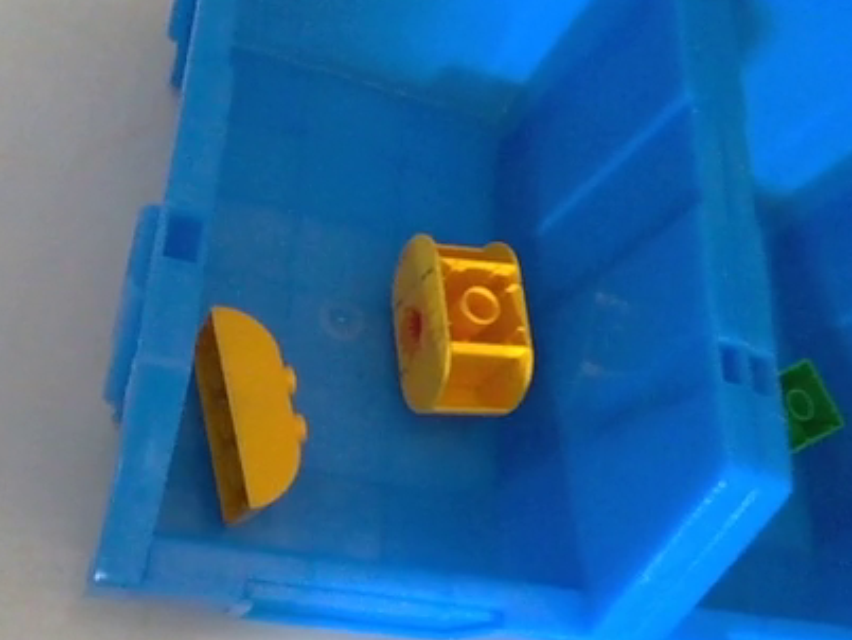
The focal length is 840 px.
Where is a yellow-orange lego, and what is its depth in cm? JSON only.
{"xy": [463, 321], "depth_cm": 27.5}
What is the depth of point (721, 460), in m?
0.202
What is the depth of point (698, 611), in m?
0.257
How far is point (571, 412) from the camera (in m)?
0.267
